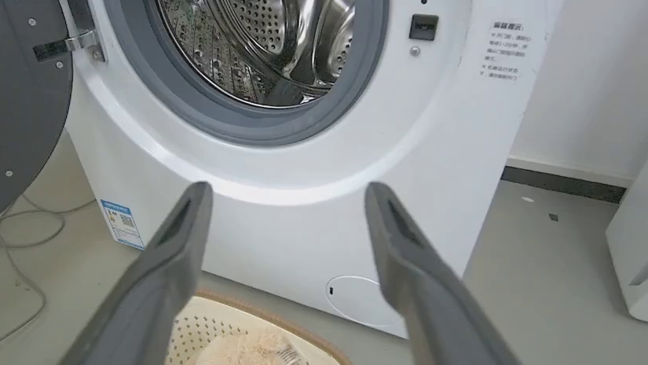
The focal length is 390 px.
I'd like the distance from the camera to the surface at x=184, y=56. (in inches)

21.4 inches

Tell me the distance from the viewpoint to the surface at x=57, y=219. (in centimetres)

82.0 centimetres

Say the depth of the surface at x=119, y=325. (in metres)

0.067 metres

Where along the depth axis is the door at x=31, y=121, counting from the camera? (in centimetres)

43.6 centimetres

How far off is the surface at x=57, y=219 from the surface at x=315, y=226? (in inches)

26.3 inches

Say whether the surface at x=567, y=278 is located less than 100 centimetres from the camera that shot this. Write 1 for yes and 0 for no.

1

